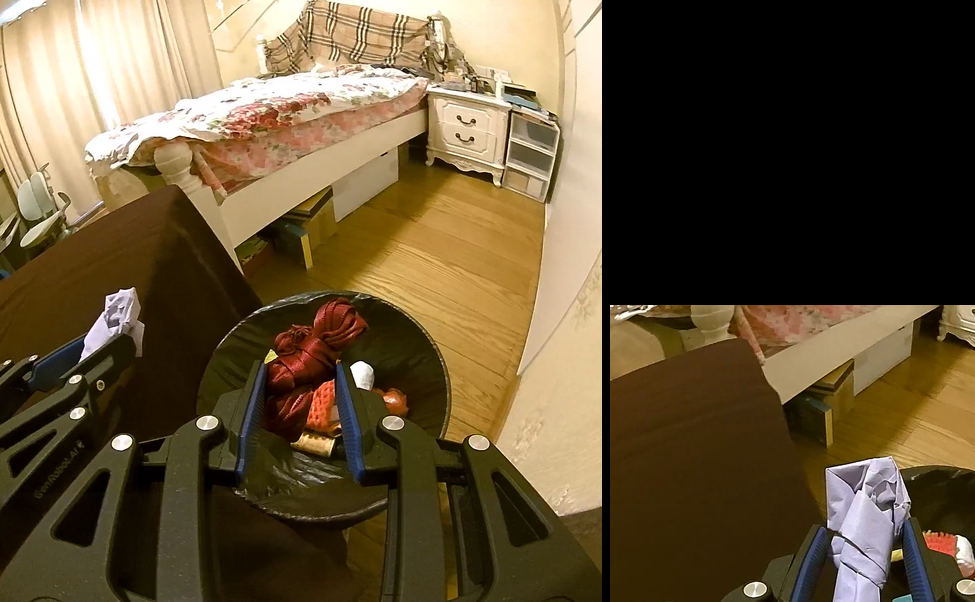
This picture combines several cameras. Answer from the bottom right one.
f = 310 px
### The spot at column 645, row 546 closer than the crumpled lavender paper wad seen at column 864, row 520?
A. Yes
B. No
B

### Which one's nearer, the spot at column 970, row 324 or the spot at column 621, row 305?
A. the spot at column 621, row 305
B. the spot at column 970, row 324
A

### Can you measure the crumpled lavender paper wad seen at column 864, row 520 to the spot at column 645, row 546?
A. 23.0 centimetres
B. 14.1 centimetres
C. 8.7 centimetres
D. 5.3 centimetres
B

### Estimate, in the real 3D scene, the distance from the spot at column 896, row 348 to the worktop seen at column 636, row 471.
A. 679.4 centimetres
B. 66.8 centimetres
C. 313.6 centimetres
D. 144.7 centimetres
D

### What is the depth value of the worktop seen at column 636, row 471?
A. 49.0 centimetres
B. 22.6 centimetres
B

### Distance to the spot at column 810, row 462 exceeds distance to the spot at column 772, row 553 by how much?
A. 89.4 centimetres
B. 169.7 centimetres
A

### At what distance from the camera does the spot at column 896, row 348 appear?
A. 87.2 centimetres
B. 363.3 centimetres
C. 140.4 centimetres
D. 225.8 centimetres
C

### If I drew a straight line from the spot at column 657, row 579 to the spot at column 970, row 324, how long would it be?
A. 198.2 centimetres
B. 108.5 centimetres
A

